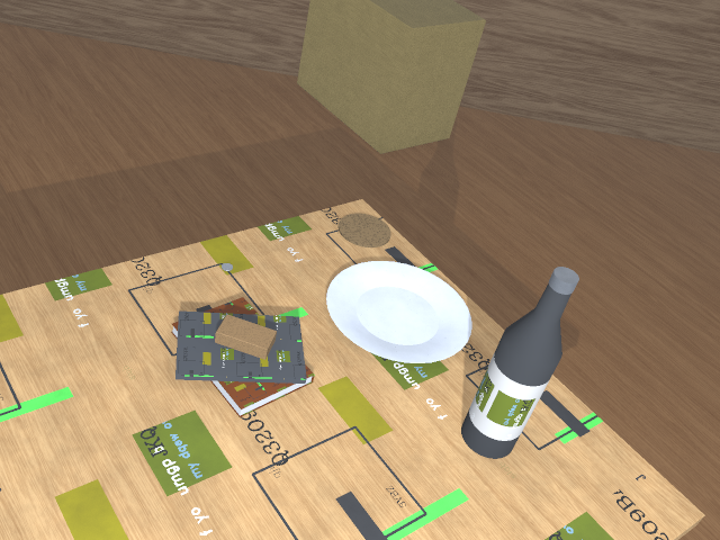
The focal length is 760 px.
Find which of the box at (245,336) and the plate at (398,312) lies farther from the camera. The plate.
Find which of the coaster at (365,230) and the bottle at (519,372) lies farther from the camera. The coaster.
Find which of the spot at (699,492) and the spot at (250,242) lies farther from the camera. The spot at (699,492).
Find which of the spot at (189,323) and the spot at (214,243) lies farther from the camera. The spot at (214,243).
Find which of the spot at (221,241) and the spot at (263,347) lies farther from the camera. The spot at (221,241).
